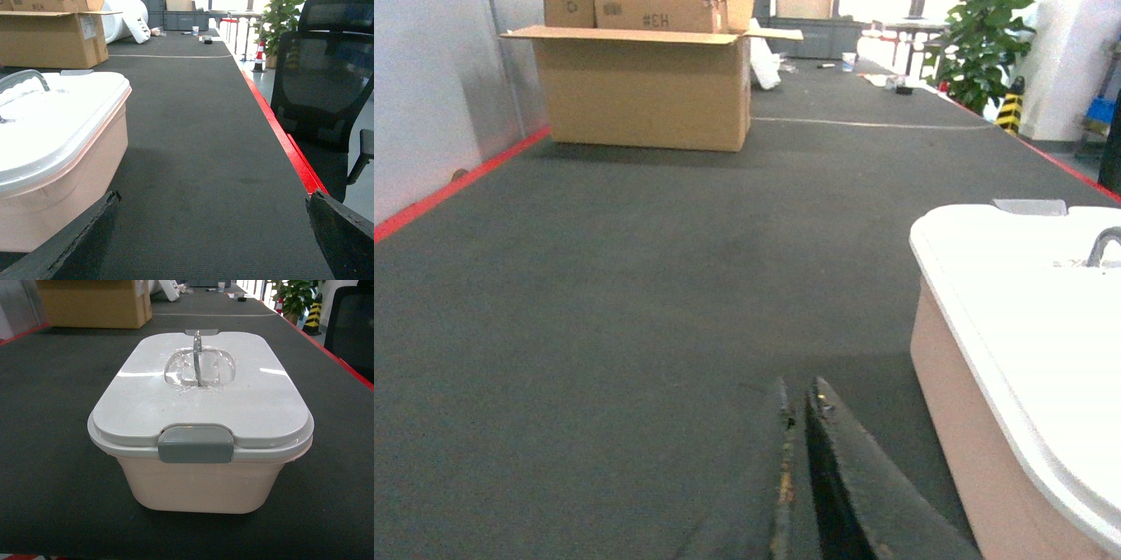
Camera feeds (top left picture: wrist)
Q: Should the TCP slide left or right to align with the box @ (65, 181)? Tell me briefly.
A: Should be left.
